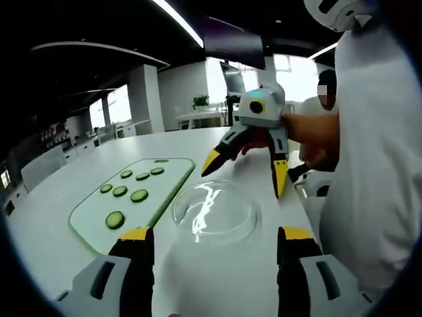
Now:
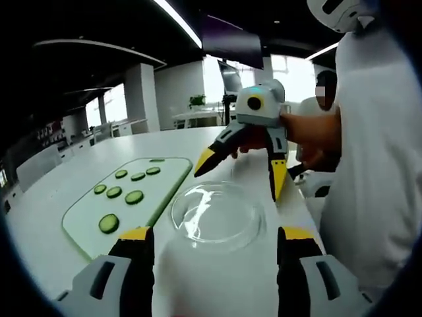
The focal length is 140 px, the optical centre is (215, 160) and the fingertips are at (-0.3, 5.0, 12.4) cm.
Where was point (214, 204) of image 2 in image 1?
[214, 202]
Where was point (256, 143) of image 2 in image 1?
[259, 143]
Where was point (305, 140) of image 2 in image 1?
[307, 140]
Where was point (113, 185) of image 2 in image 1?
[118, 185]
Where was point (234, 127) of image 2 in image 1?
[237, 129]
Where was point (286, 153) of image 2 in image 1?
[287, 154]
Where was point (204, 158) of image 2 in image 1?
[210, 159]
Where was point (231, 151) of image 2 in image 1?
[235, 152]
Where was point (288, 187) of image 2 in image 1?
[286, 186]
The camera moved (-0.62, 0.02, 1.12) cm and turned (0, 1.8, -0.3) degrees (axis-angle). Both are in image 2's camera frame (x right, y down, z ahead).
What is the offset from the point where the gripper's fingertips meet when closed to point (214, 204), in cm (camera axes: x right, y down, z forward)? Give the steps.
Same point in image 1: (214, 202)
Lens distortion: small
Corrected for the turn = (214, 202) rotated by (0, -1.8, 0.3) degrees = (209, 202)
Parallax in x = 209 - 214 = -5 px, too small to triangulate
Depth by eye ≈ 17.9 cm
Right of the camera ≈ -0.2 cm
Down from the camera ≈ 5.9 cm
Offset = (right, down, depth) - fingertips = (-0.2, 5.9, 17.9) - (-0.3, 5.0, 12.4) = (0.1, 0.9, 5.5) cm
Between the fingers? no
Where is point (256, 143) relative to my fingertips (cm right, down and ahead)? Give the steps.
Same point in image 1: (259, 143)
Lens distortion: small
Corrected for the turn = (259, 143) rotated by (0, -1.8, 0.3) degrees = (254, 143)
Parallax in x = 254 - 256 = -2 px, too small to triangulate
Depth by eye ≈ 25.2 cm
Right of the camera ≈ 7.7 cm
Down from the camera ≈ -3.1 cm
Offset = (right, down, depth) - fingertips = (7.7, -3.1, 25.2) - (-0.3, 5.0, 12.4) = (8.0, -8.1, 12.8) cm
Between the fingers? no
